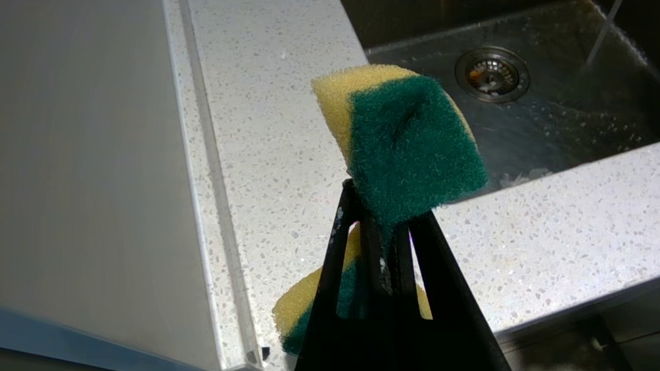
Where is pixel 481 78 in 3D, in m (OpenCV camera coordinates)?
(0.244, -0.172, 0.694)

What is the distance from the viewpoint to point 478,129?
2.122 feet

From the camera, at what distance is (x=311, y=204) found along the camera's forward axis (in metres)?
0.347

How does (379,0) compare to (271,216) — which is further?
(379,0)

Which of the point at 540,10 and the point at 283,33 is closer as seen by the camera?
the point at 283,33

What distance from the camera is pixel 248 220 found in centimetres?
34.4

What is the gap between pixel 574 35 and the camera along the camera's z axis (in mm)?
731

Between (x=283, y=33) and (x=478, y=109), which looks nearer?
(x=283, y=33)

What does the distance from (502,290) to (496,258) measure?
2.4 centimetres

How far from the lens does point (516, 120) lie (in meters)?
0.653

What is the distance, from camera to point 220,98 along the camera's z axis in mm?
407

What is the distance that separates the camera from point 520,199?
0.327 m

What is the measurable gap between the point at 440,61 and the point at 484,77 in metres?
0.077

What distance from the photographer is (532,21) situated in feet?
2.441

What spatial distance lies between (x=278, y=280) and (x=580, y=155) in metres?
0.519

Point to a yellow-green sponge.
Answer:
(404, 140)

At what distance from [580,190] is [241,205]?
0.879 ft

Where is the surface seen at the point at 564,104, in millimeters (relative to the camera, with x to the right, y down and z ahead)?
(366, -127, 666)
